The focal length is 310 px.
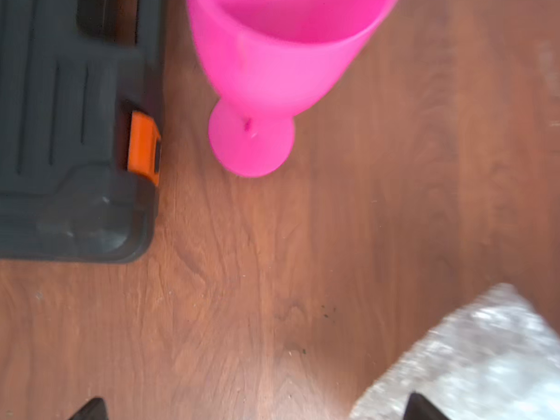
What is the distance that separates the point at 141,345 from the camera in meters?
0.246

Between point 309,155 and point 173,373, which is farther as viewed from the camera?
point 309,155

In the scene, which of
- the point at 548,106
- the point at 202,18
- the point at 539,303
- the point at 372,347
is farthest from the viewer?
the point at 548,106

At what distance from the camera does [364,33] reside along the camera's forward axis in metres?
0.126

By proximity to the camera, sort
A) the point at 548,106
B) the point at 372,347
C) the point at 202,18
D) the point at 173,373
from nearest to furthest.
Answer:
the point at 202,18, the point at 173,373, the point at 372,347, the point at 548,106

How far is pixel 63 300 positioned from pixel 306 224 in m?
0.212

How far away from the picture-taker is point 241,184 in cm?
27.5

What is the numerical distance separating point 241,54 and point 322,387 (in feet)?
0.810

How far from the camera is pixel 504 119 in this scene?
320 millimetres

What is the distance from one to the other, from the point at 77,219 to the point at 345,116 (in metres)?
0.233

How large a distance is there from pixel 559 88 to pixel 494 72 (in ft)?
0.225

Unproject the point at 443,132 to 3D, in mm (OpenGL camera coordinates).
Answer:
(154, 68, -309)

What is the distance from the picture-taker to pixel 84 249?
0.186 m

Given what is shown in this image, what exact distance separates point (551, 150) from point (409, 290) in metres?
0.195

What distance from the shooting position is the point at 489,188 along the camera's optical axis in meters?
0.307

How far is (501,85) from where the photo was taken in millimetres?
325

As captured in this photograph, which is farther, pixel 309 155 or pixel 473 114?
pixel 473 114

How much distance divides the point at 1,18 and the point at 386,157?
303 millimetres

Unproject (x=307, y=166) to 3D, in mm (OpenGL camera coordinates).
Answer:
(23, 36, -285)

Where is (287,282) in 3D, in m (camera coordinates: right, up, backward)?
(0.006, -0.060, -0.269)

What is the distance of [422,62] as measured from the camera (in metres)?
0.316

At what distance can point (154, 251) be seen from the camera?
25.8cm

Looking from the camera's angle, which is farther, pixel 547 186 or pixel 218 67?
pixel 547 186
